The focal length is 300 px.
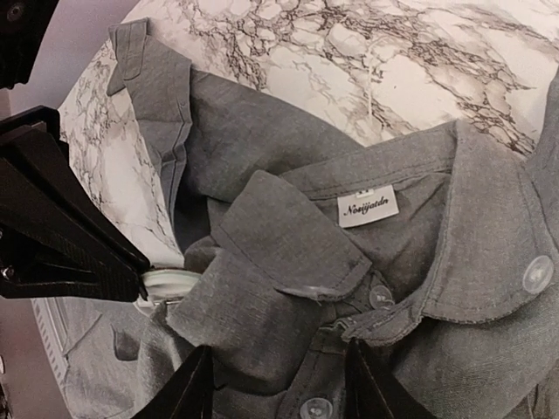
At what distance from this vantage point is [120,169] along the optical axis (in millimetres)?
281

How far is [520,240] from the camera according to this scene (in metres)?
0.104

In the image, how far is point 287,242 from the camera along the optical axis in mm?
132

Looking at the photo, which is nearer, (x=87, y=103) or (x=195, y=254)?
(x=195, y=254)

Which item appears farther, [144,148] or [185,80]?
[144,148]

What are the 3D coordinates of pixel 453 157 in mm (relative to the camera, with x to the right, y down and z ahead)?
(97, -27, 141)

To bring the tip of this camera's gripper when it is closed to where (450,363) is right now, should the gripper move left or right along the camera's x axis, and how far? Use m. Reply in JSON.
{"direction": "right", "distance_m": 0.072}

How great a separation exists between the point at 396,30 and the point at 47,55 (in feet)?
1.785

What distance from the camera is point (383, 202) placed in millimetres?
155

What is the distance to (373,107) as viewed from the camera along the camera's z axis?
0.594 ft

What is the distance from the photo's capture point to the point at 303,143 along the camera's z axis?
19.1 centimetres

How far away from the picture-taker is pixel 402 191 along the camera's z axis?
0.152m

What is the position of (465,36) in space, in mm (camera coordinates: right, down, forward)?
(137, -121, 159)

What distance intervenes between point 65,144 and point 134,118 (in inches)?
6.64

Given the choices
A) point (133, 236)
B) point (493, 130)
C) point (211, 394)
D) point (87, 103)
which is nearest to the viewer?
point (211, 394)

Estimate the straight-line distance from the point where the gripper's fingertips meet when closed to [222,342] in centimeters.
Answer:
2.1

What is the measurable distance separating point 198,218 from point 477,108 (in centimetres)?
20.1

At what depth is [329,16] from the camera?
0.211 m

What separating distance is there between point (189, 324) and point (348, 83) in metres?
0.179

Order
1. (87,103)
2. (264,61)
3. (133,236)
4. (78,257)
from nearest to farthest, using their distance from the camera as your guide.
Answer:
(78,257) < (264,61) < (133,236) < (87,103)

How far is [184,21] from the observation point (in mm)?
298

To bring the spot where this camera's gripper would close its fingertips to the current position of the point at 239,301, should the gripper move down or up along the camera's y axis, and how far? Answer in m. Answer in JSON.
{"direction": "up", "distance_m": 0.021}

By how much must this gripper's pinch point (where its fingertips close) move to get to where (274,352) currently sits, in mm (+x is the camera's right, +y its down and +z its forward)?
(0, -1, 4)

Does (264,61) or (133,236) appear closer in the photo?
(264,61)

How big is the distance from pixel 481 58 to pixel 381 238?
0.144 m

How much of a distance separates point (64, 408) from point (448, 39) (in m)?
0.559

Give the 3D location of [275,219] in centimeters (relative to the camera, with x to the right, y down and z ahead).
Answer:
(0.1, 0.6, 13.9)
